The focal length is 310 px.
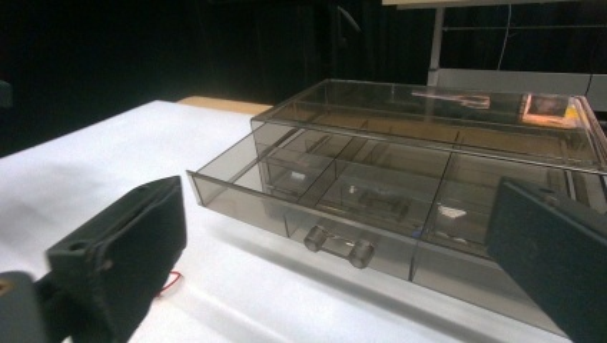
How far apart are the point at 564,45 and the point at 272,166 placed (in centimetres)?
191.6

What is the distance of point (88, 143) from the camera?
52.3 centimetres

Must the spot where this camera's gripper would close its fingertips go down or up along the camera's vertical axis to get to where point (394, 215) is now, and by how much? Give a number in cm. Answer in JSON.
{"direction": "down", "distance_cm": 2.6}

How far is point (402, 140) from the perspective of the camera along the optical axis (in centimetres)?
20.3

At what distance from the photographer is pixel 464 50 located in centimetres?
173.7

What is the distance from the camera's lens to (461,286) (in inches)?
5.31

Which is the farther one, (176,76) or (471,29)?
(471,29)

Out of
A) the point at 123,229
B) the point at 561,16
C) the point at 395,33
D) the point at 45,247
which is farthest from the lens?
the point at 395,33

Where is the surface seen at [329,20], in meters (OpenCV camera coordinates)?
(0.138, -0.772, 1.590)

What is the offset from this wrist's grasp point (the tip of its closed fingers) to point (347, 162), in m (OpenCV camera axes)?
(0.024, -0.013, 0.117)

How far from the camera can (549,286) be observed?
70mm

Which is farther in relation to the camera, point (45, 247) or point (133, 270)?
point (45, 247)

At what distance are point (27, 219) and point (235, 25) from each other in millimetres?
1376

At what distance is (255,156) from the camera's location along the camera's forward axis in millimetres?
257

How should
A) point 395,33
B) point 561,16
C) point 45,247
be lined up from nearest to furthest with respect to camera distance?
point 45,247 < point 561,16 < point 395,33

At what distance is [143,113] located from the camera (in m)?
0.640

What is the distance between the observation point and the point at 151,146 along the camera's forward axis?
1.596 feet

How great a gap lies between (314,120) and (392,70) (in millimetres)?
1949

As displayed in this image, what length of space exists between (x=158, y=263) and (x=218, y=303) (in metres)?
0.176

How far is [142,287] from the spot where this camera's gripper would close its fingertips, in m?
0.065

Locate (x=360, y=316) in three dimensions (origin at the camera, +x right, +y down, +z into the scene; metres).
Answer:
(0.039, 0.099, 0.210)

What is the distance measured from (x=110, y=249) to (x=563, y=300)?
0.094 m

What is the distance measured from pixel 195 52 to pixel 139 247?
1.633m

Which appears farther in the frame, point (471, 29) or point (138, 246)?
point (471, 29)

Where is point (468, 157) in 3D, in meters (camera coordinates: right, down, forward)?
(0.099, -0.008, 0.185)

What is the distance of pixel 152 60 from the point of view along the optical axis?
51.25 inches

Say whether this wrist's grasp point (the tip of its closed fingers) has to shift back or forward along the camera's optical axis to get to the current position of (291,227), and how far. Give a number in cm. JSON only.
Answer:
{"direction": "forward", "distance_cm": 6.5}
